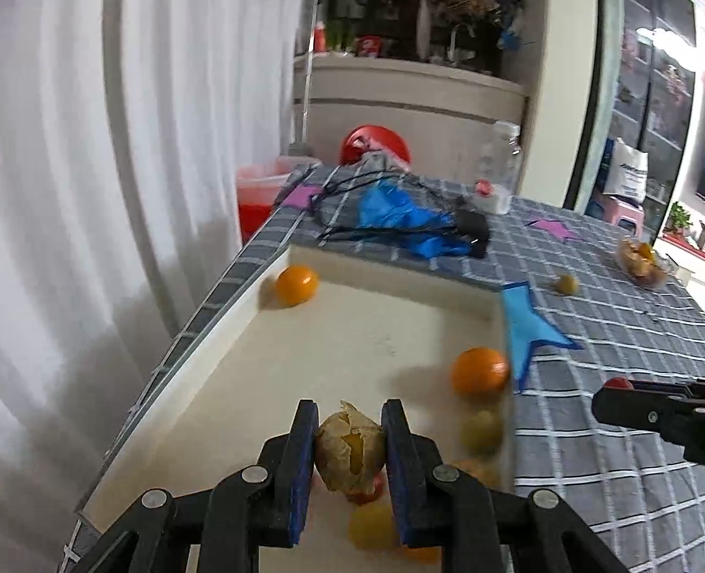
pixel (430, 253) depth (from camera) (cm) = 37.4
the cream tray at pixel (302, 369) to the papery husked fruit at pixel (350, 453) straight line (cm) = 14.6
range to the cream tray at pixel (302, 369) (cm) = 23.0
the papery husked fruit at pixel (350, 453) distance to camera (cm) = 8.9
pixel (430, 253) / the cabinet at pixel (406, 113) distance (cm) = 134.0
